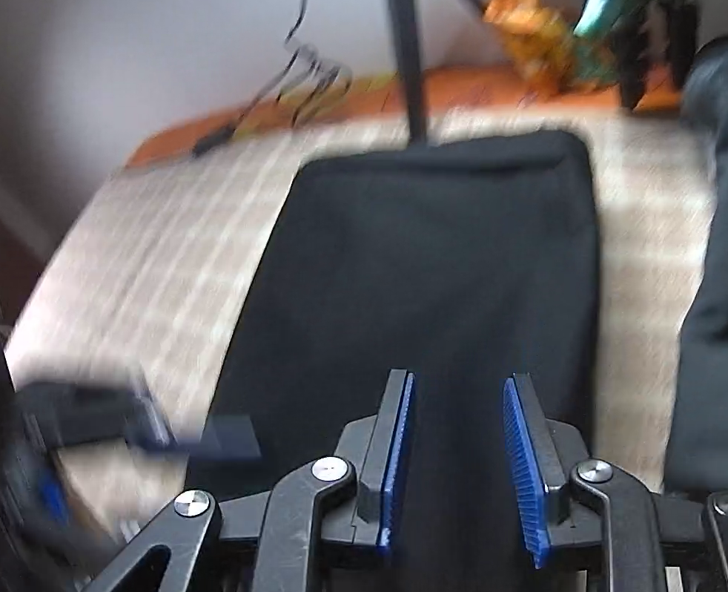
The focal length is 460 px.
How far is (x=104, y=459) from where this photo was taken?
0.850 ft

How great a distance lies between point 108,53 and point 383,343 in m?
0.596

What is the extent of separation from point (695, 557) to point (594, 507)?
1.9 cm

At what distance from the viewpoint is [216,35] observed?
411 millimetres

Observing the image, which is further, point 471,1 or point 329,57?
point 329,57

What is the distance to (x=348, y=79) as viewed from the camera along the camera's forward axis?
40.3cm

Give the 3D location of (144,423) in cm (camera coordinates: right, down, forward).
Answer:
(-7.9, 4.5, 14.3)

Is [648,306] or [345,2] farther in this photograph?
[345,2]

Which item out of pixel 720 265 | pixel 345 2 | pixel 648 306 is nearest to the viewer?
pixel 720 265

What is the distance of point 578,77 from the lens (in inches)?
10.43

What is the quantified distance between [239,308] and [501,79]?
0.260m

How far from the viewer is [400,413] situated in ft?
0.290

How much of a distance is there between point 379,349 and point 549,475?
0.126m

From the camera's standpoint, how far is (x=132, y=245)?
43.8 centimetres

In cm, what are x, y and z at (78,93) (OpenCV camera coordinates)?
(-50.0, -31.6, 60.0)

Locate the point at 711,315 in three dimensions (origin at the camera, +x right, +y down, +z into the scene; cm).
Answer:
(12.2, 1.0, 12.8)

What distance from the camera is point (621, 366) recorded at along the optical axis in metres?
0.168

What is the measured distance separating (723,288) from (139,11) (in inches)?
23.32

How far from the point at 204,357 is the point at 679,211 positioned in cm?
29.8

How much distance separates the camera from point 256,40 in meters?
0.400

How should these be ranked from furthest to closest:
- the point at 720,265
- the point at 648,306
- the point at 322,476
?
the point at 648,306, the point at 720,265, the point at 322,476

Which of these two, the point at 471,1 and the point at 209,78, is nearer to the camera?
the point at 471,1

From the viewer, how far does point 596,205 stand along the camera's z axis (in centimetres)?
19.8
